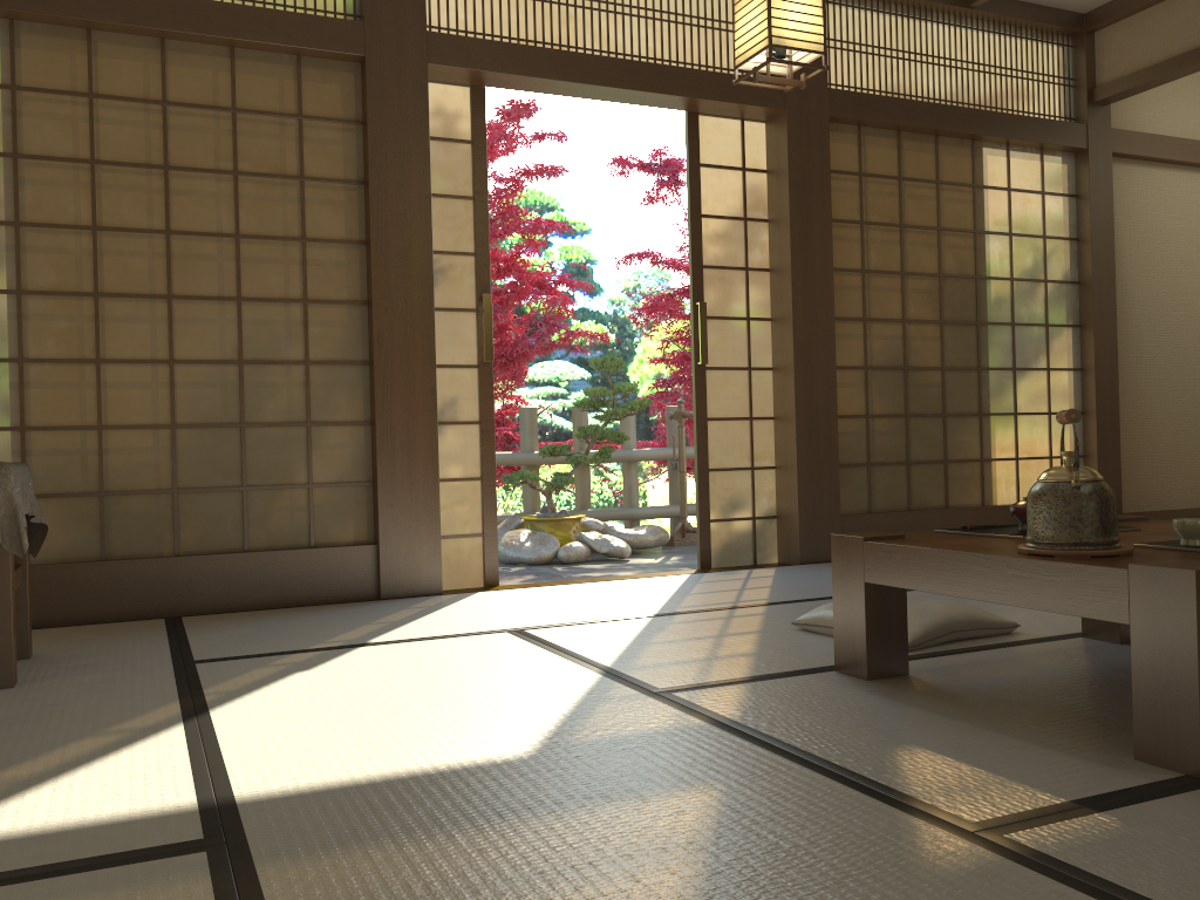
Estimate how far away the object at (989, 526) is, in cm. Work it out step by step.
Edge pixels: (961, 528), (1017, 525)
True size ≈ 14.9 cm
Size in pixels = √((1017 − 961)² + (528 − 525)²) = 56 px
Focal length ≈ 1040 px
Distance = focal length × true size ÷ size in pixels = 1040 × 14.9 ÷ 56 = 276.7 cm
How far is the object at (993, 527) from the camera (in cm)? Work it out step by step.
Edge pixels: (963, 527), (1016, 524)
True size ≈ 14.2 cm
Size in pixels = √((1016 − 963)² + (527 − 524)²) = 53 px
Distance = focal length × true size ÷ size in pixels = 1040 × 14.2 ÷ 53 = 278.6 cm
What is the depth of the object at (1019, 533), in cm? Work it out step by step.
Edge pixels: (935, 530), (1137, 530)
True size ≈ 52.0 cm
Size in pixels = 1137 − 935 = 202 px
Distance = focal length × true size ÷ size in pixels = 1040 × 52.0 ÷ 202 = 267.7 cm
